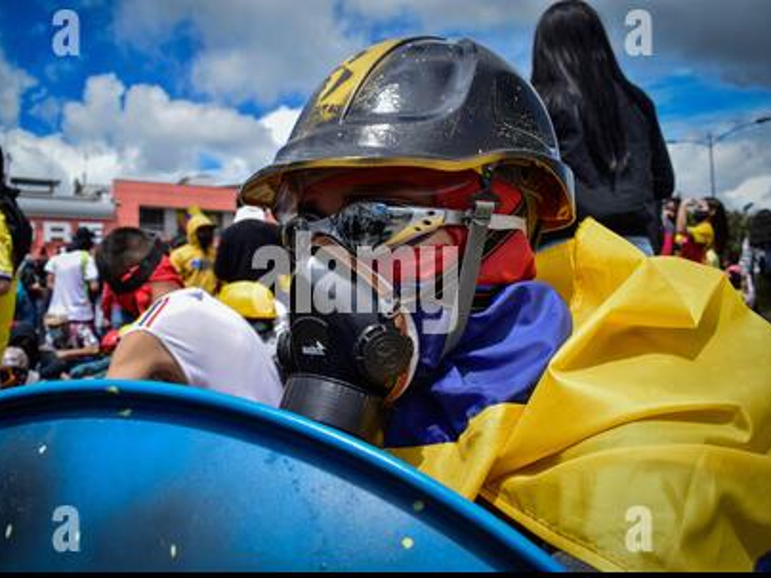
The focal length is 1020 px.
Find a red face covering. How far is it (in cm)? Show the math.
Pixel: (426, 193)
Edge pixels: (287, 185), (533, 252)
Apparent size = sqrt((533 - 287)^2 + (252 - 185)^2) = 255 px
Real size: about 23.0 cm
Depth = focal length * real size / apparent size = 1020 * 23.0 / 255 = 92.0 cm
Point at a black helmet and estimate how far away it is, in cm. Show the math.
Pixel: (424, 121)
Edge pixels: (302, 117), (554, 132)
Apparent size = sqrt((554 - 302)^2 + (132 - 117)^2) = 252 px
Real size: about 22.8 cm
Depth = focal length * real size / apparent size = 1020 * 22.8 / 252 = 92.3 cm
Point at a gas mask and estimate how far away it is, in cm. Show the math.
Pixel: (365, 306)
Edge pixels: (304, 414), (422, 206)
Apparent size = sqrt((422 - 304)^2 + (414 - 206)^2) = 239 px
Real size: about 20.2 cm
Depth = focal length * real size / apparent size = 1020 * 20.2 / 239 = 86.2 cm
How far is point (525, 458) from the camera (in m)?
0.790
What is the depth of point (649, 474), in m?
0.730
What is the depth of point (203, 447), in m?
0.641
